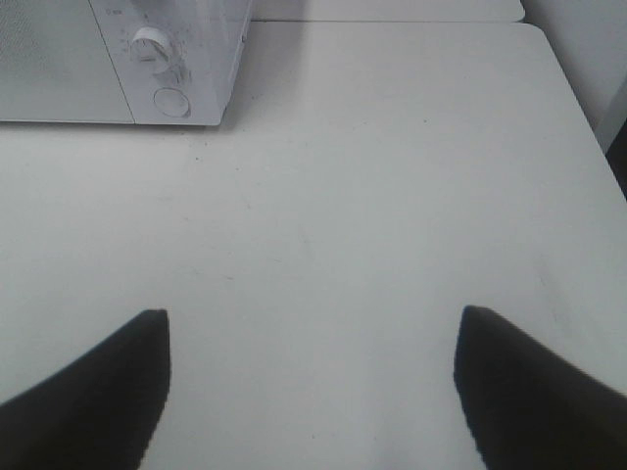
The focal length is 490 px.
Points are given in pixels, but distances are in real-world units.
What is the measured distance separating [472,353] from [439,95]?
518 millimetres

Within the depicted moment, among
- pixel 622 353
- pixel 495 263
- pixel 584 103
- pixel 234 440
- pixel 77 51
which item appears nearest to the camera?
pixel 234 440

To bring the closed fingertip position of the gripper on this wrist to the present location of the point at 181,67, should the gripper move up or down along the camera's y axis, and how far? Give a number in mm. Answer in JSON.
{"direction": "up", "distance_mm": 174}

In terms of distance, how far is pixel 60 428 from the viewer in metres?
0.070

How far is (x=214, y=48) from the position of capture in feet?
1.581

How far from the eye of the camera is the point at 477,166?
50.4cm

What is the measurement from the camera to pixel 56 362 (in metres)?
0.373

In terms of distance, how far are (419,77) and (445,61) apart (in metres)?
0.052

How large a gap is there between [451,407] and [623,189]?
0.358 m

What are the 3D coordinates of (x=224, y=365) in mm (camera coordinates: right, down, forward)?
(-66, 113, 369)

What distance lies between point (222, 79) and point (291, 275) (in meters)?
0.233

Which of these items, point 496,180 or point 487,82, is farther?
point 487,82

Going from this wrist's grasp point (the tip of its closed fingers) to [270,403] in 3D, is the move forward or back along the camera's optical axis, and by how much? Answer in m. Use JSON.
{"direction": "forward", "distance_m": 0.229}

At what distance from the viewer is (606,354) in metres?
0.370

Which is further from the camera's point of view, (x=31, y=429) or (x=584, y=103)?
(x=584, y=103)

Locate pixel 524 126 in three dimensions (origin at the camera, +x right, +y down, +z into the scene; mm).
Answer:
(234, -98, 545)

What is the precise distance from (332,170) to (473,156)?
15.0 centimetres

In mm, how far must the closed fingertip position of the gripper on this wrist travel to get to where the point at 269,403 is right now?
253

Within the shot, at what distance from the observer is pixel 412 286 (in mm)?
410

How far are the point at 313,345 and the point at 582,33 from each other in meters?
0.513

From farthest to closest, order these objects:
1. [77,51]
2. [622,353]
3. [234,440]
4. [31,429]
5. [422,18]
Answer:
1. [422,18]
2. [77,51]
3. [622,353]
4. [234,440]
5. [31,429]

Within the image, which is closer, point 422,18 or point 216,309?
point 216,309

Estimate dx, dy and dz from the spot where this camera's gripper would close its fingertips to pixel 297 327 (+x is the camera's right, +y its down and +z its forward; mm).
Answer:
(-13, 58, 267)

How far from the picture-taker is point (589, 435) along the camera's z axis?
0.069 meters

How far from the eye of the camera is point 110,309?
15.83 inches

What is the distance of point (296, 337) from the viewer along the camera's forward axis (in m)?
0.382

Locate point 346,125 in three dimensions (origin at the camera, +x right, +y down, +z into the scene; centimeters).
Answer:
(3.7, -10.1, 55.0)
